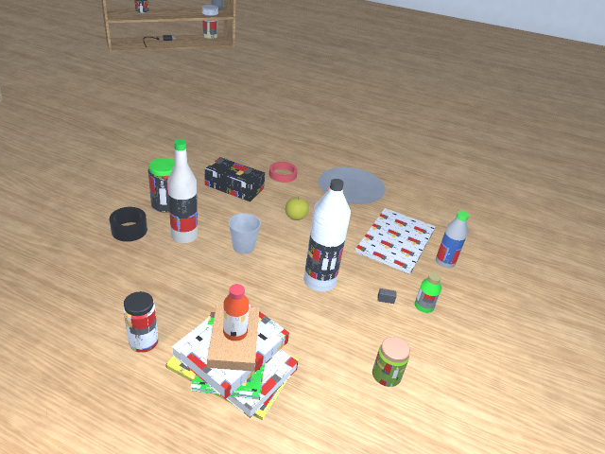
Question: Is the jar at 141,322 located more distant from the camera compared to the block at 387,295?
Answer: no

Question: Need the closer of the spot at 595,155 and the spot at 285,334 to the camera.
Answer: spot at 285,334

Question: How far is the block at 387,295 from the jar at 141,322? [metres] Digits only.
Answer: 0.61

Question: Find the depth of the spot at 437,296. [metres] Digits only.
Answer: 1.28

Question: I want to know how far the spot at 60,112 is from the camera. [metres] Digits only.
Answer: 1.95

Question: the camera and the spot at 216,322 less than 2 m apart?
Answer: yes

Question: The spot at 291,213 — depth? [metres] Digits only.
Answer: 1.52

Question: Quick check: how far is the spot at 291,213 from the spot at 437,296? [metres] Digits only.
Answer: 0.49

